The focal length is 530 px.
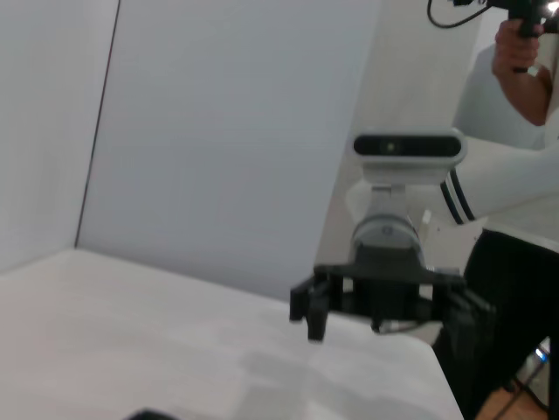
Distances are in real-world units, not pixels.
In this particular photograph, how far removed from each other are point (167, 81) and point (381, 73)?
801 mm

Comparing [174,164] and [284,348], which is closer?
[284,348]

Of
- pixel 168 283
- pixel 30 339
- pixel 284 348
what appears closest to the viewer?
pixel 30 339

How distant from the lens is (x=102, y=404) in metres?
0.453

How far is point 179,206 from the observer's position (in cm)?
87.2

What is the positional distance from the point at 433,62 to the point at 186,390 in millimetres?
1240

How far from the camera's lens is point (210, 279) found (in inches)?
34.51

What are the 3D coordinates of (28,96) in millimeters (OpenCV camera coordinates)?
(-302, -142, 663)

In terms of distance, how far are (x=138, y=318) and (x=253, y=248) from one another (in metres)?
0.282

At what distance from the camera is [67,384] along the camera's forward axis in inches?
18.49

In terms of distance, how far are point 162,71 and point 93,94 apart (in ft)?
0.362

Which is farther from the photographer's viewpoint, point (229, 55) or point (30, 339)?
point (229, 55)

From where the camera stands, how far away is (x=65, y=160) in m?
0.798

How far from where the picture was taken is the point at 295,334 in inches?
27.48

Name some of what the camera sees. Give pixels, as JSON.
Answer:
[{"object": "person", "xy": [515, 175]}]

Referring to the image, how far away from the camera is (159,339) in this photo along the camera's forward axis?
59.2 cm

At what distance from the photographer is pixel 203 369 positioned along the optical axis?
553 mm

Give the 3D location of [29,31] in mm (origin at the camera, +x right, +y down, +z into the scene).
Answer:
(-287, -213, 632)
